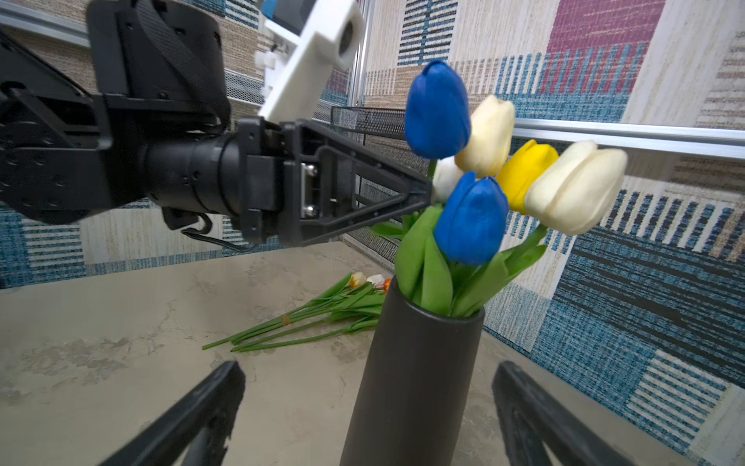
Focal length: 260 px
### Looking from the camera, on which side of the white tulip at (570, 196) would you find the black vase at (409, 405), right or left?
left

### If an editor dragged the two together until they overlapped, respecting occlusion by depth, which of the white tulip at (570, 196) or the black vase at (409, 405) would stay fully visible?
the white tulip

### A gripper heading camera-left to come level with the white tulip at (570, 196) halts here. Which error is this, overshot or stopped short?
overshot

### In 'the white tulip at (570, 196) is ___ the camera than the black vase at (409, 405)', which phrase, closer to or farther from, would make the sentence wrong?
farther from

